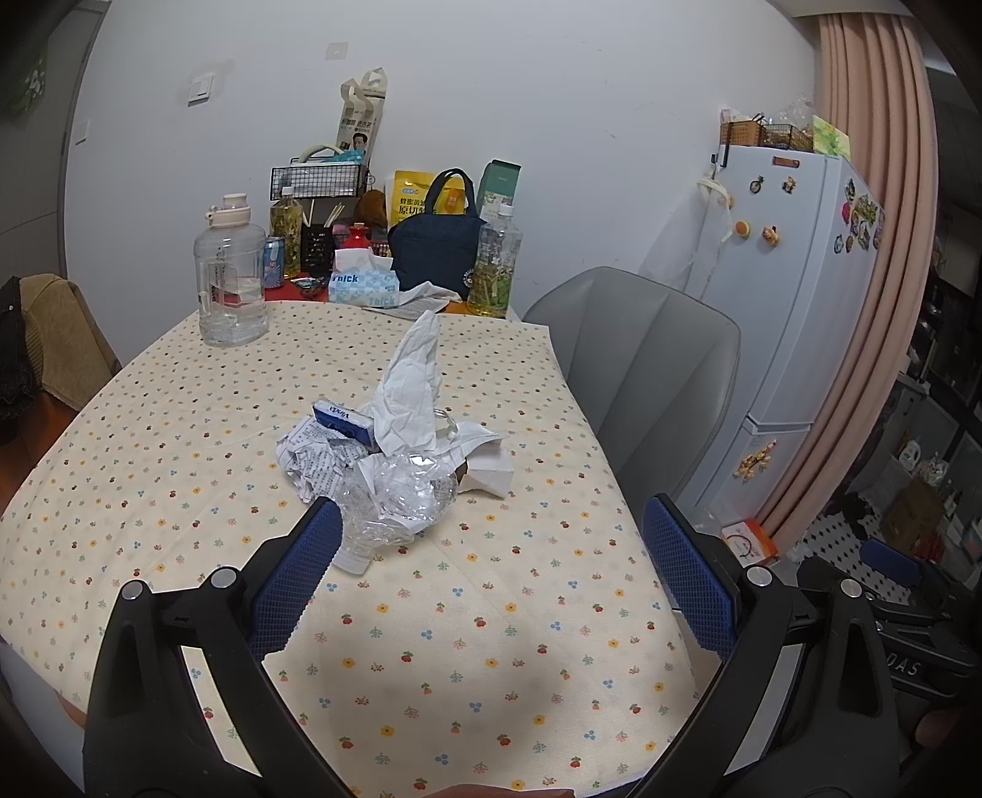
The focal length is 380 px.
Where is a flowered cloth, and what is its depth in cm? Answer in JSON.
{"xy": [491, 614], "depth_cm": 22.7}
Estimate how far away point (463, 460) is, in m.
0.291
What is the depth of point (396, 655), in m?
0.187
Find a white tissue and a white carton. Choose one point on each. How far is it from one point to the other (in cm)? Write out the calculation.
White tissue: pixel (410, 386), depth ≈ 29.8 cm
White carton: pixel (491, 469), depth ≈ 30.7 cm
Gap in the image plane ≈ 9.4 cm
Depth gap = 30.7 - 29.8 = 0.9 cm
Total distance = √(gap in the image plane² + depth gap²) = √(9.4² + 0.9²) = 9.4 cm
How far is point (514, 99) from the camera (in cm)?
86.7
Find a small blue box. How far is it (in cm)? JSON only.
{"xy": [340, 421], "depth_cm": 27.9}
